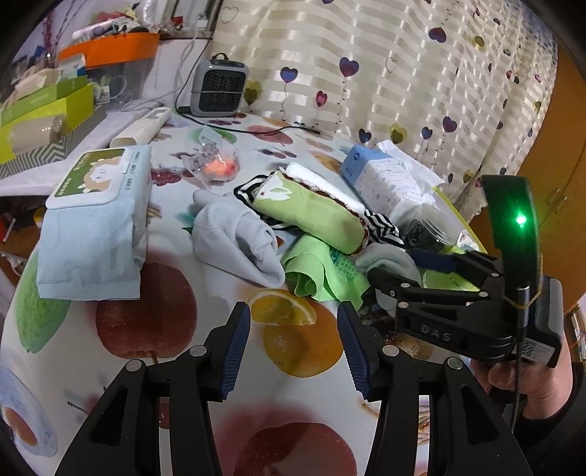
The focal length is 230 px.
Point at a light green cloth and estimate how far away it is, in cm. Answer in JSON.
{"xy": [322, 273], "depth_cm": 17.3}
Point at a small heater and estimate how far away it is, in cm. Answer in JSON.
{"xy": [220, 80], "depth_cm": 34.7}
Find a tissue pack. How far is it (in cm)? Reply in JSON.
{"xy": [106, 253], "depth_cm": 10.5}
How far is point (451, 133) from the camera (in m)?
0.638
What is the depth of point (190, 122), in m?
0.368
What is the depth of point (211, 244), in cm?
15.2
